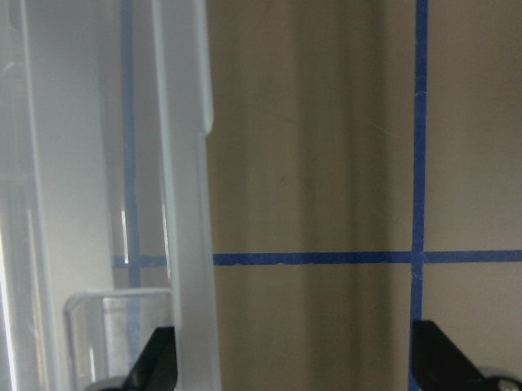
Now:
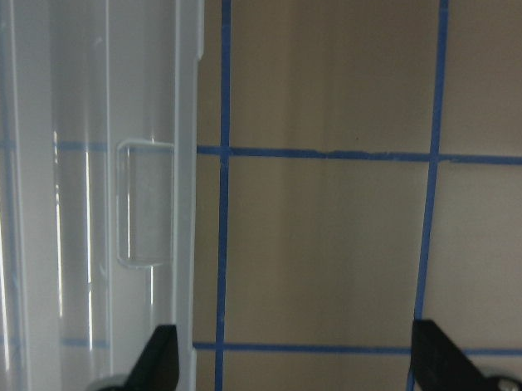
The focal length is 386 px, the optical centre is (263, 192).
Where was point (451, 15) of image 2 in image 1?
out of view
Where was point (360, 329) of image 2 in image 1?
out of view
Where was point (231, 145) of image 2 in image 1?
[425, 248]
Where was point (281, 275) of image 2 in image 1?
out of view
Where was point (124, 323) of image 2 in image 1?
out of view
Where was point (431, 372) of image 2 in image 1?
on the gripper
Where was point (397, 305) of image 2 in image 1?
out of view
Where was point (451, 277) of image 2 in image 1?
out of view
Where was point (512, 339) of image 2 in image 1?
out of view
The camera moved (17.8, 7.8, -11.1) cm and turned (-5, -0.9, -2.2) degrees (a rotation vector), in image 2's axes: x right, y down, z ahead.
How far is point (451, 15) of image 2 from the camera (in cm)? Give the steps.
Same point in image 1: out of view, so can't triangulate
Depth by eye ≈ 41.9 cm
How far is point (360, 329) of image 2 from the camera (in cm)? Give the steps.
Same point in image 1: out of view, so can't triangulate
Depth by eye ≈ 47.5 cm
